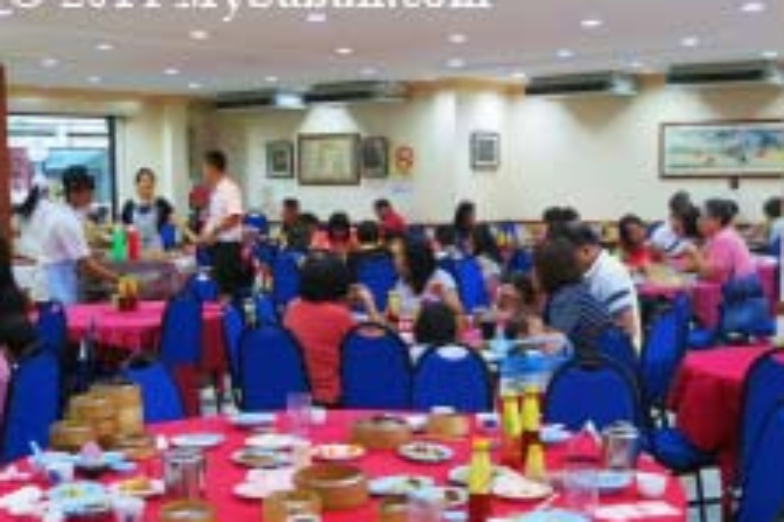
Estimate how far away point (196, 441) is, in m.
3.688
